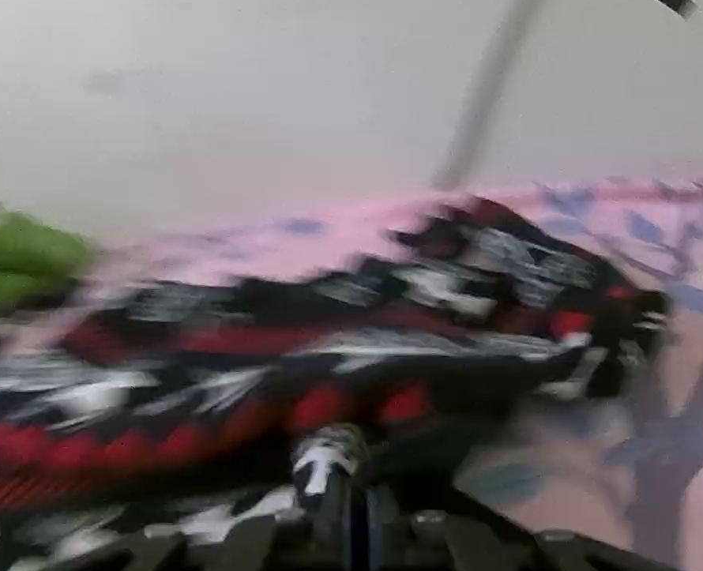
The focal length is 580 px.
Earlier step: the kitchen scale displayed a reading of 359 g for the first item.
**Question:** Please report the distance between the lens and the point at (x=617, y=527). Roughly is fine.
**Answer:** Approximately 19cm.

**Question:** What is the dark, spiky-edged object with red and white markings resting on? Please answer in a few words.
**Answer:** A pink patterned fabric surface

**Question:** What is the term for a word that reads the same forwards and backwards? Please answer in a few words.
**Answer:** A palindrome

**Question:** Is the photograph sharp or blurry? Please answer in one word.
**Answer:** Blurry

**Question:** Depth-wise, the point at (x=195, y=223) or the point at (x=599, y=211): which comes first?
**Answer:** The point at (x=599, y=211).

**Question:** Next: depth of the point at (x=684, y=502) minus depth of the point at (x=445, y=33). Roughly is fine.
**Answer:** Approximately -29cm.

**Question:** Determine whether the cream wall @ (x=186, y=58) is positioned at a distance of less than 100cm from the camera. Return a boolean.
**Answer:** True

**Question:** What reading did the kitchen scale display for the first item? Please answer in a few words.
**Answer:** 359 g

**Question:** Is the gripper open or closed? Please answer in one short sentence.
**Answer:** It is not possible to tell with certainty from this view whether the gripper is open or closed.

